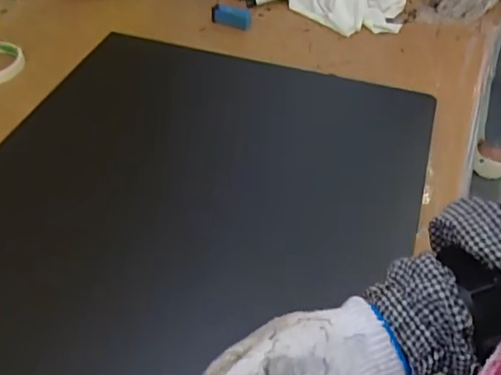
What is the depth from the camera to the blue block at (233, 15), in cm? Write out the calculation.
Edges: (211, 11), (251, 21)
Physical size across the view ≈ 6.7 cm
Apparent size = √((251 − 211)² + (21 − 11)²) = 41 px
Focal length ≈ 510 px
Depth = focal length × physical size / apparent size = 510 × 6.7 / 41 = 83.3 cm
